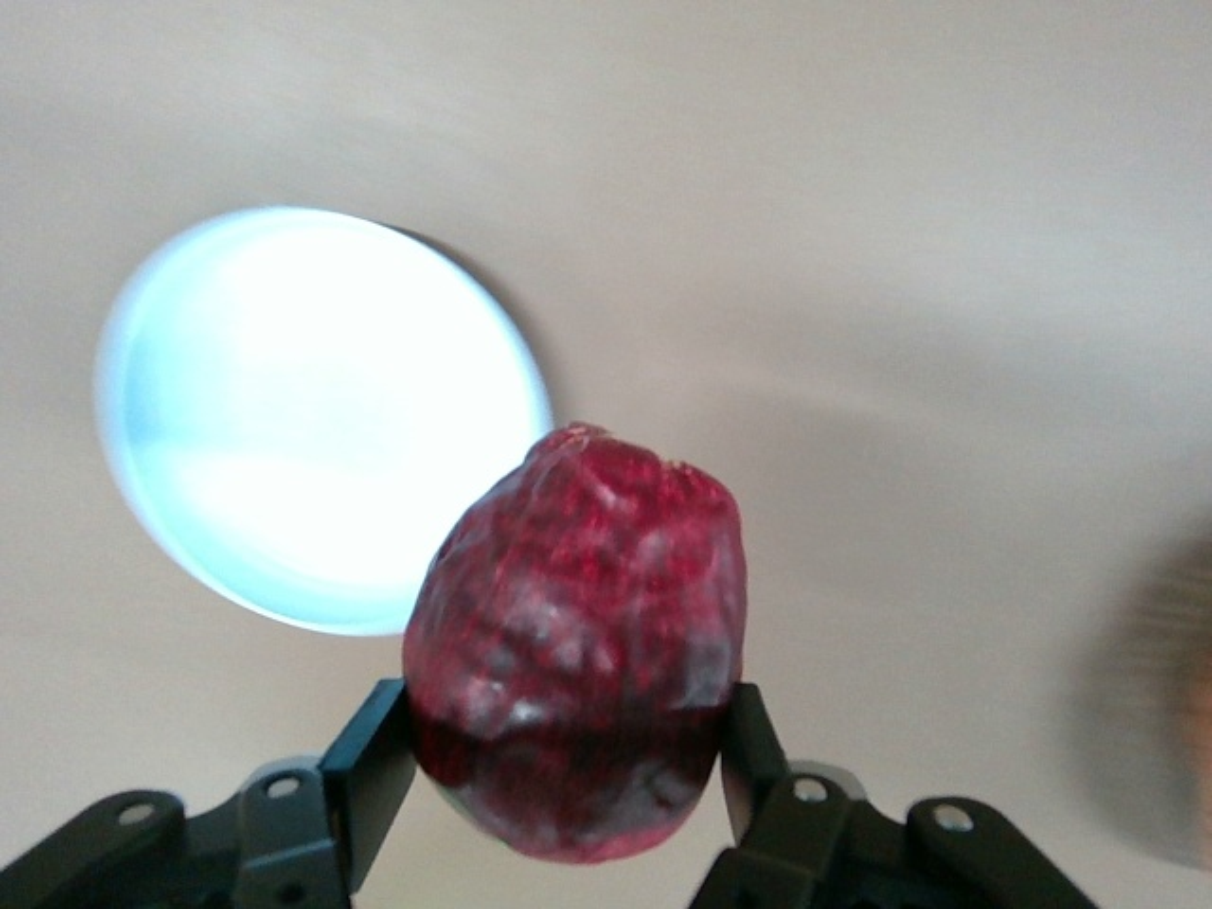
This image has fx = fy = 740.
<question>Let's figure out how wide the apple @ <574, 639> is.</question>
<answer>6.0 cm</answer>
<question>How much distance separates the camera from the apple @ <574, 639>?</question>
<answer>12.0 cm</answer>
